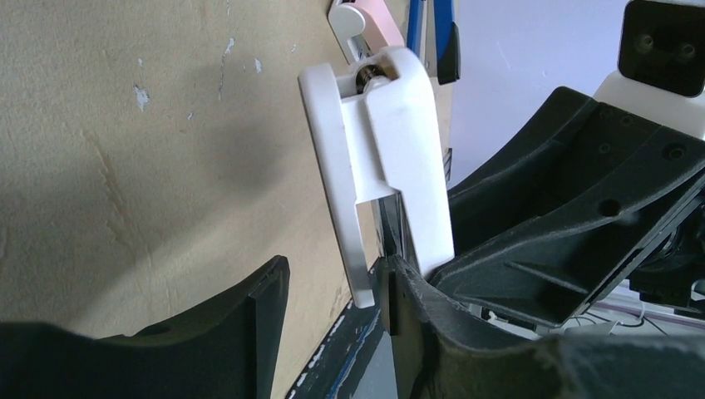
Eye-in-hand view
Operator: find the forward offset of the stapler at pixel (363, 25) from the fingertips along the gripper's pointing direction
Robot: About 17.3 cm.
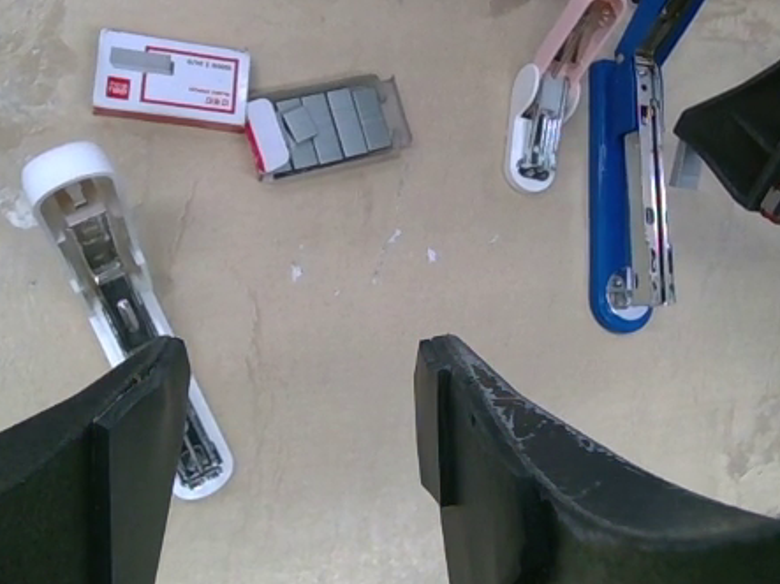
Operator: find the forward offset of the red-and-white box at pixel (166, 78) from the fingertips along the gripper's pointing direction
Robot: About 20.0 cm.
